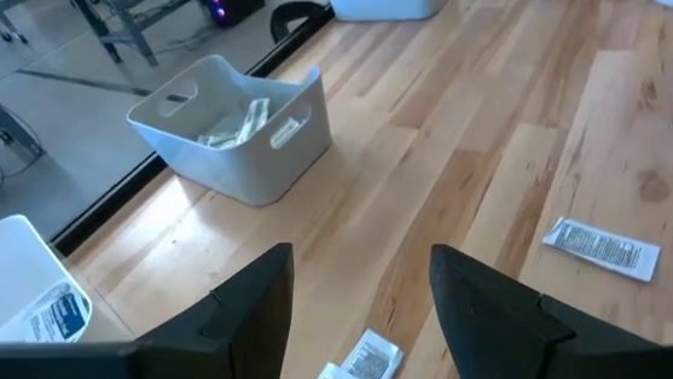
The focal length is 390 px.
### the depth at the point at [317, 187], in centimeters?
Close to 38.9 centimeters.

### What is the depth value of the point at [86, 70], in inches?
About 147.0 inches.

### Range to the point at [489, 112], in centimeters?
It's 40.2 centimeters away.

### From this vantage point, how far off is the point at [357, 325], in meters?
I'd say 0.275 meters.

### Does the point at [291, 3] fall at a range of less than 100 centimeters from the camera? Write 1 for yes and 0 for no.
1

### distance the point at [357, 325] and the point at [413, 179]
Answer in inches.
I get 5.9 inches.

